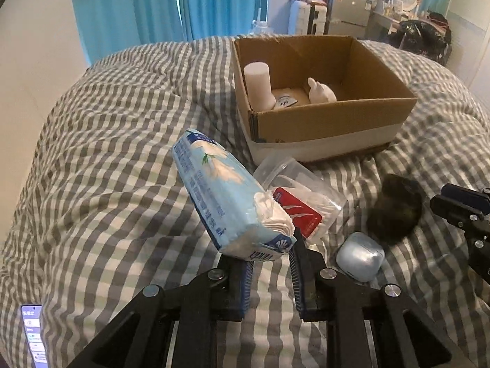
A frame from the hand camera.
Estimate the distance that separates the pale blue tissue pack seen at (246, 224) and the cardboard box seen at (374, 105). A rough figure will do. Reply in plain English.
The straight-line distance between the pale blue tissue pack seen at (246, 224) and the cardboard box seen at (374, 105) is 21 centimeters.
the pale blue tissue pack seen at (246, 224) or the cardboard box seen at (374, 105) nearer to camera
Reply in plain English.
Looking at the pale blue tissue pack seen at (246, 224) and the cardboard box seen at (374, 105), the camera sits closer to the pale blue tissue pack.
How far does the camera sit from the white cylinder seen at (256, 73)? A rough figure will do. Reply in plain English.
The range from the camera to the white cylinder seen at (256, 73) is 24 centimeters.
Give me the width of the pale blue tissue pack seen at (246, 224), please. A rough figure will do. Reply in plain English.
Edge to edge, the pale blue tissue pack seen at (246, 224) spans 3 centimeters.
